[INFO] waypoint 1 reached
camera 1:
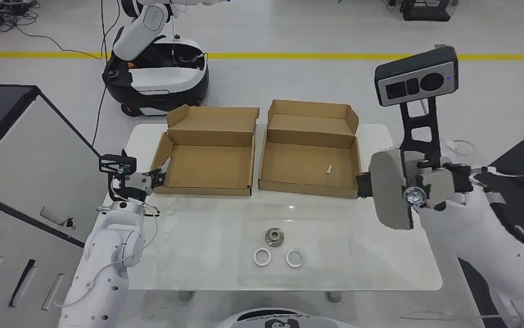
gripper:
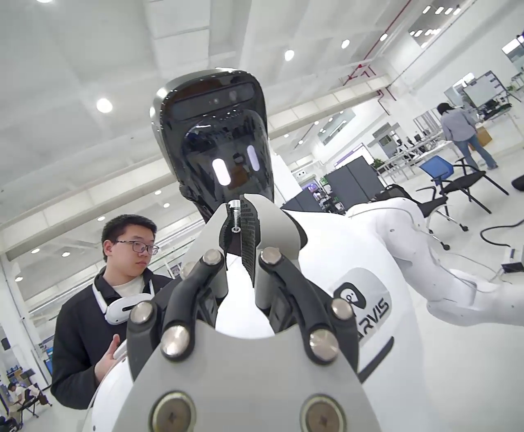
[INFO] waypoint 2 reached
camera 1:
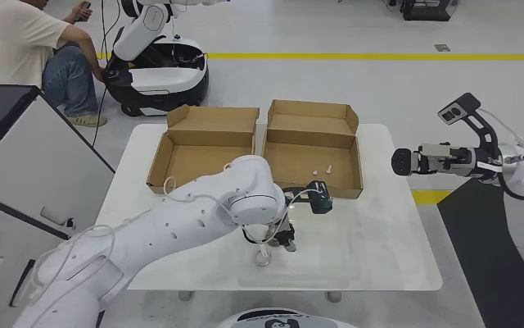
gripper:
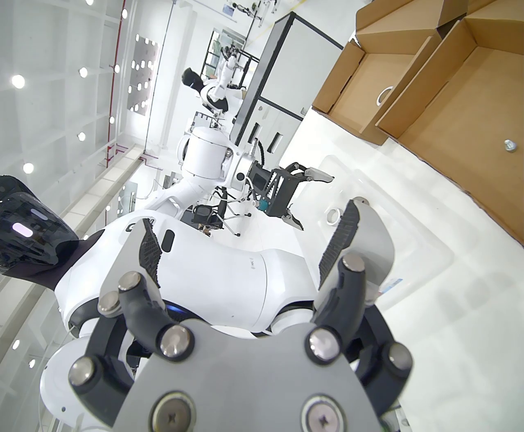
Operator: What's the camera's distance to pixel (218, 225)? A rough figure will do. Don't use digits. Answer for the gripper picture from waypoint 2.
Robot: Twelve feet
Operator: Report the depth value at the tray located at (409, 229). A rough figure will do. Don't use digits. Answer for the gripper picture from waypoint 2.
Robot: One foot
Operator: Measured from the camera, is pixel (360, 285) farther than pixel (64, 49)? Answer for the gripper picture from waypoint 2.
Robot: No
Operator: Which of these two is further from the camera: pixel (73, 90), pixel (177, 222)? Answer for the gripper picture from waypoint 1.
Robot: Pixel (177, 222)
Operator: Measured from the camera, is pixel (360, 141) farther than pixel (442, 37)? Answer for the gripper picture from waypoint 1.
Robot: Yes
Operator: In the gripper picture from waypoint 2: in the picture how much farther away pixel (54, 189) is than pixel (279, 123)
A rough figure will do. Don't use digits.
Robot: Eleven feet
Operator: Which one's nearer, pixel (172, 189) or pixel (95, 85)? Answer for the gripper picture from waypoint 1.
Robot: Pixel (95, 85)
